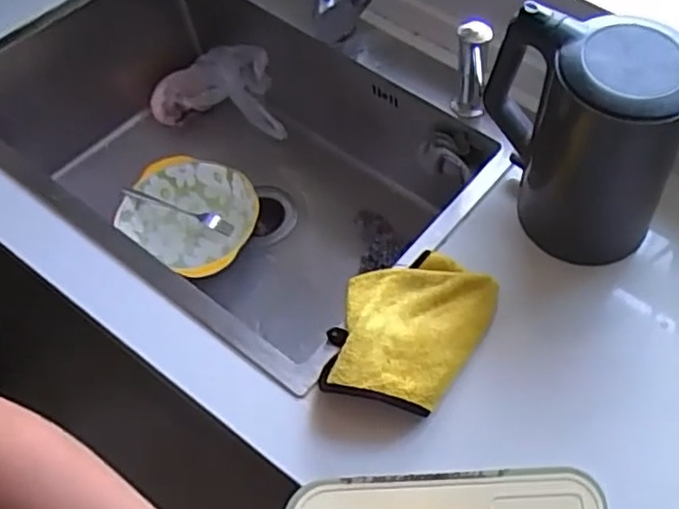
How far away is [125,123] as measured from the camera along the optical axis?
1.10 m

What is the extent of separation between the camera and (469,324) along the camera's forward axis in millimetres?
632

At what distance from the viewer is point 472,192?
28.82 inches

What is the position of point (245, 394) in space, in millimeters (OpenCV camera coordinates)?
(-83, 134, 650)

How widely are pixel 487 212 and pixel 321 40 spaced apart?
360 millimetres

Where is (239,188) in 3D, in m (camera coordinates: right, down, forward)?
(-0.135, -0.096, 0.989)

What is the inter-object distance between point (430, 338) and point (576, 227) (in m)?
0.20

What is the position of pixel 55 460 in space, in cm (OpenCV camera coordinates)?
(-15.7, 11.8, 41.5)

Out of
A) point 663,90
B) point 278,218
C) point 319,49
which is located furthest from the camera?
point 278,218

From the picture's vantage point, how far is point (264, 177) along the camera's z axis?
1.08 meters

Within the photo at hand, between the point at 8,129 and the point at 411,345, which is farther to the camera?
the point at 8,129

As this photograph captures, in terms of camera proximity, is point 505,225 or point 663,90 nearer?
point 663,90

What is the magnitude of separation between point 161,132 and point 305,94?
0.26 meters

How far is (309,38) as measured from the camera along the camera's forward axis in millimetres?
925

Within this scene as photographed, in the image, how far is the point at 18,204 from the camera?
803 mm

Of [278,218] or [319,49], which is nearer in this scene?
[319,49]

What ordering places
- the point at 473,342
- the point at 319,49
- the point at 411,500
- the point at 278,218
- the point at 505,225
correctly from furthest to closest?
the point at 278,218 → the point at 319,49 → the point at 505,225 → the point at 473,342 → the point at 411,500

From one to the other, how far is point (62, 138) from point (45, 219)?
0.33 m

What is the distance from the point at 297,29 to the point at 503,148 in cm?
35.5

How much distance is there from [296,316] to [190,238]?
0.699ft

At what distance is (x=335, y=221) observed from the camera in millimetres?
965

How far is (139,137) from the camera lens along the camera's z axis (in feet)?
3.64

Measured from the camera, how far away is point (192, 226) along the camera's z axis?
984 millimetres
